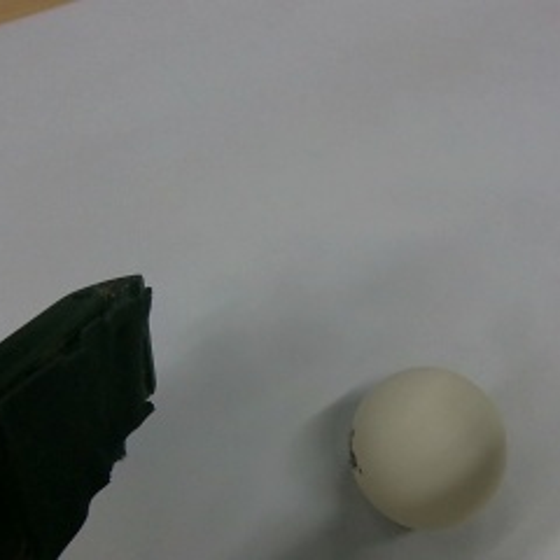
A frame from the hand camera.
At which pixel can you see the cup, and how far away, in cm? This photo doesn't show any cup.
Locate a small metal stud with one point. I can't find the small metal stud in this picture.
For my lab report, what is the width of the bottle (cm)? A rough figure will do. I can't see the bottle here.
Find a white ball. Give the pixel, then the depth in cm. (x=428, y=446), 12 centimeters
